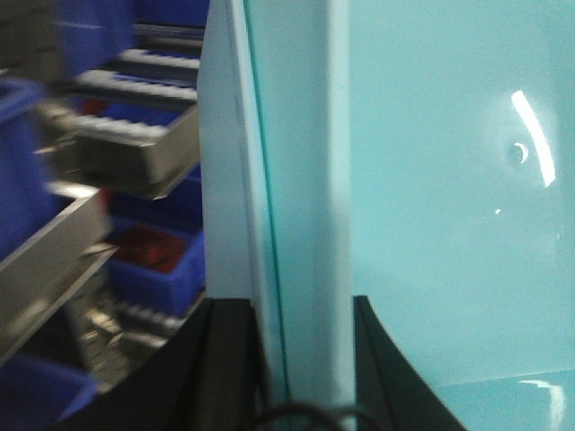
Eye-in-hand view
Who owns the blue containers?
The photo doesn't show who owns them.

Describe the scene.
A large, smooth light blue-green surface fills the right side of the view, with dark gripper parts at the bottom edge. On the left, the blurry background shows blue containers and metallic, shelf-like structures. Some reddish material can be seen in one of the blue containers.

Does pixel (x=175, y=166) or pixel (x=318, y=400) sit farther from the camera?
Pixel (x=175, y=166)

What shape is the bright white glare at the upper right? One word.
Elongated

Compute the depth of pixel (x=480, y=63) in camera coordinates.
22.7 centimeters

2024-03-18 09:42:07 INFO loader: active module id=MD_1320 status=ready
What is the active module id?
The active module id is MD_1320.

Relative to the light blue-green wall at (x=296, y=180), how far back does pixel (x=492, y=78) sit?
12.9 centimeters

